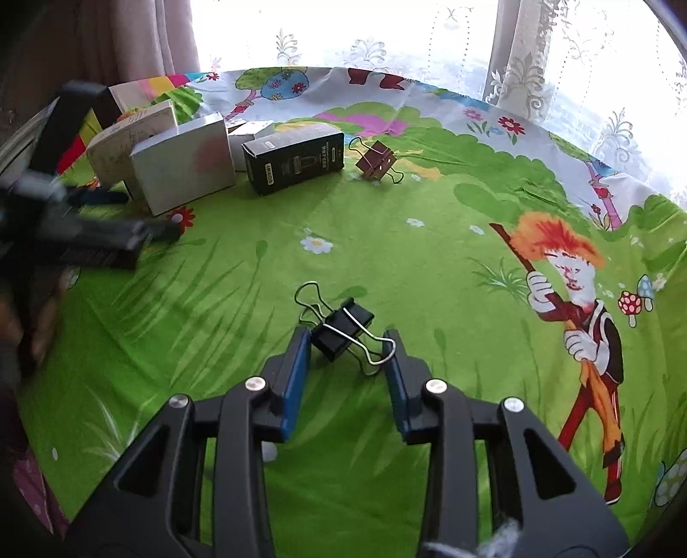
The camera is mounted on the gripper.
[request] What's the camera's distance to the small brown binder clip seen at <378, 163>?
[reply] Approximately 8.6in
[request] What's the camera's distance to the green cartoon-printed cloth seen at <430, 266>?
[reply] Approximately 6.4in
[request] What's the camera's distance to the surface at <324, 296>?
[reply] Approximately 5.8in
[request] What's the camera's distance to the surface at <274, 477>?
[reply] Approximately 3.3in
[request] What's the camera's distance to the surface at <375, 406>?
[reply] Approximately 4.3in
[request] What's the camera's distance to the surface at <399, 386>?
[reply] Approximately 3.0in
